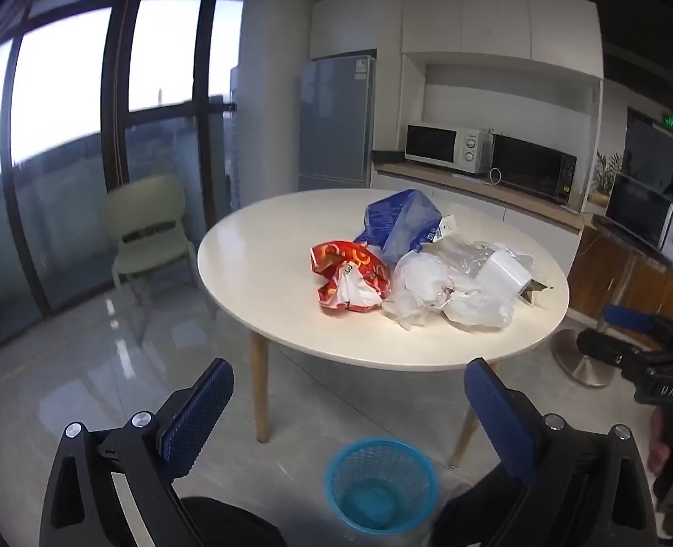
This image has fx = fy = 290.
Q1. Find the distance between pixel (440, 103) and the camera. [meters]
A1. 1.426m

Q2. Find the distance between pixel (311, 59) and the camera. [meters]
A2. 1.445m

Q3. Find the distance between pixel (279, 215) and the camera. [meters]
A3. 0.608m

